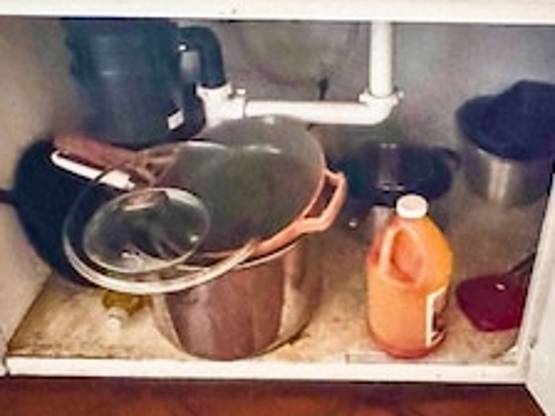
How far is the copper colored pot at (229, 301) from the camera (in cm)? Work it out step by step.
Edge pixels: (159, 331), (321, 265)
Physical size ≈ 23.9 cm
Apparent size = √((321 - 159)² + (331 - 265)²) = 175 px
Focal length ≈ 670 px
Depth = focal length × physical size / apparent size = 670 × 23.9 / 175 = 91.5 cm
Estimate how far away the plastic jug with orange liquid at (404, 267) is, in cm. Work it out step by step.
Edge pixels: (409, 193), (409, 359)
Physical size ≈ 22.3 cm
Apparent size = 359 - 193 = 166 px
Depth = focal length × physical size / apparent size = 670 × 22.3 / 166 = 90.0 cm
